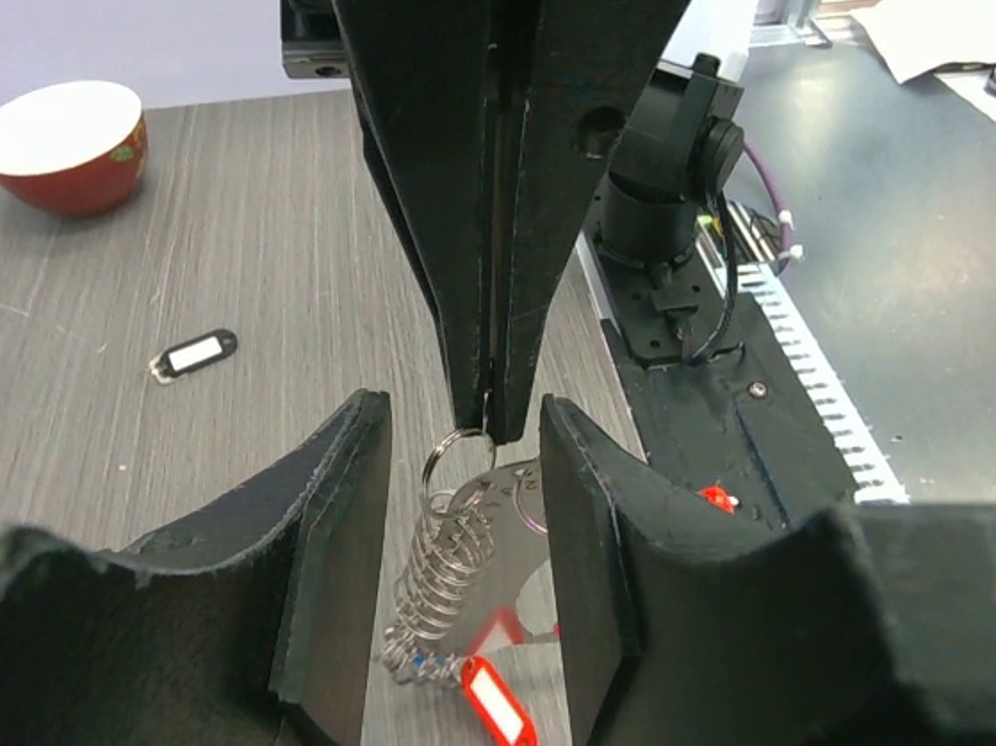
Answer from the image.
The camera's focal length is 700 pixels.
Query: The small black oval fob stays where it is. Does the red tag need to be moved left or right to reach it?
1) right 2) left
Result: 2) left
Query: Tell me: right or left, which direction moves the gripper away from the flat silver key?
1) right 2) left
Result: 2) left
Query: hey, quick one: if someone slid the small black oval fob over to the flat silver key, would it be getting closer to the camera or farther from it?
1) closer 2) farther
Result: 1) closer
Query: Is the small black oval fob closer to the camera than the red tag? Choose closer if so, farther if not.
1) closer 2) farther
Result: 2) farther
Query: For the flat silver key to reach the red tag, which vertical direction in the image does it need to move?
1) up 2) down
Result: 2) down
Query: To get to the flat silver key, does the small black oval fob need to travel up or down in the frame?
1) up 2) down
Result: 2) down
